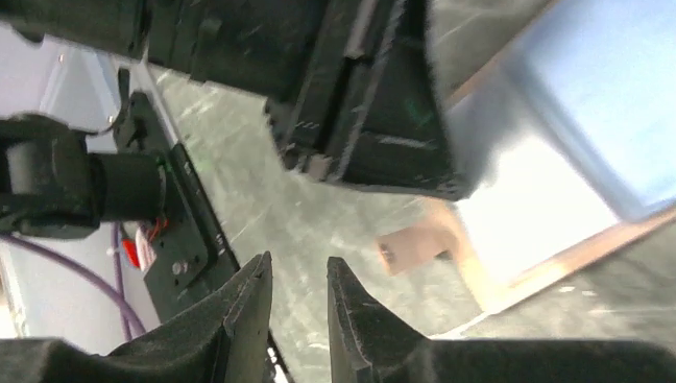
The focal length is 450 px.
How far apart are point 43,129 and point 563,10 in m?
0.33

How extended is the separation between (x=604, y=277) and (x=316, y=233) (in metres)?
0.17

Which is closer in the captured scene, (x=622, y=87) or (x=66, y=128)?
(x=622, y=87)

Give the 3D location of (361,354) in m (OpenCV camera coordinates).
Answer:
(0.004, 0.025, 0.069)

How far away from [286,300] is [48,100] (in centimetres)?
50.1

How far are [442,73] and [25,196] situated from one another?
0.28 m

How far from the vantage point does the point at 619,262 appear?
19.8 cm

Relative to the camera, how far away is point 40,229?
12.19 inches

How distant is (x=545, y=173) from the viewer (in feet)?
0.71

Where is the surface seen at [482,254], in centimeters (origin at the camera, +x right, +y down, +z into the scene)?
(7.4, 3.2, 23.5)

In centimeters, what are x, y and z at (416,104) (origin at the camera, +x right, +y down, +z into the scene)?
(3.3, -3.6, 19.4)

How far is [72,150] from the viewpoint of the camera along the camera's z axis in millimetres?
327

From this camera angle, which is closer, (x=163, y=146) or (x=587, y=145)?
(x=587, y=145)

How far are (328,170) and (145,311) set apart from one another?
357 millimetres

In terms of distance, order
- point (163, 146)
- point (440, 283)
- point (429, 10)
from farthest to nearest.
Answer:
point (163, 146), point (440, 283), point (429, 10)

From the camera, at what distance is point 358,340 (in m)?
0.08

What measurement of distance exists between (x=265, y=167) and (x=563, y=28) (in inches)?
8.20

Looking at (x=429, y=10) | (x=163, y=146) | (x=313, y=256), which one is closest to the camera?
(x=429, y=10)

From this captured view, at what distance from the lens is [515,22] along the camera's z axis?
226mm

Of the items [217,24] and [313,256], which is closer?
[217,24]

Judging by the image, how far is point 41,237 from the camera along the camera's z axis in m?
0.32

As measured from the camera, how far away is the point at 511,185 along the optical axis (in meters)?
0.23

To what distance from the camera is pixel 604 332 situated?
20.1 centimetres
